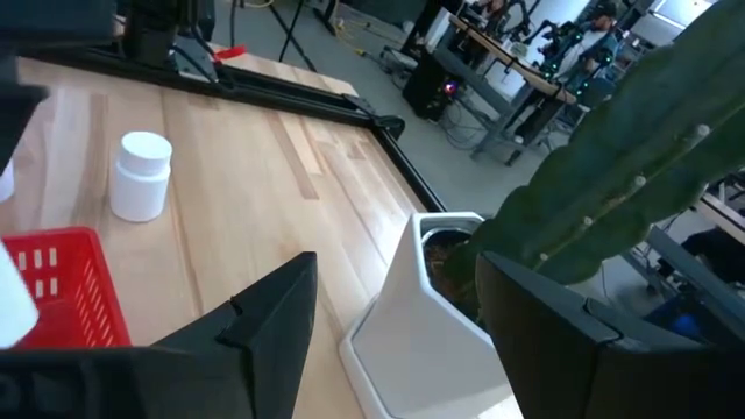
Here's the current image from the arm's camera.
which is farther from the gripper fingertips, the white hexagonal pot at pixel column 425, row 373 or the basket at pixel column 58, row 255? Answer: basket
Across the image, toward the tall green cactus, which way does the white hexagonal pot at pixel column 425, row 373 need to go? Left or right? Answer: right
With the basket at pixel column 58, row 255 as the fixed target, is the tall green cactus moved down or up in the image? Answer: down
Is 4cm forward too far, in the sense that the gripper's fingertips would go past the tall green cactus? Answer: no
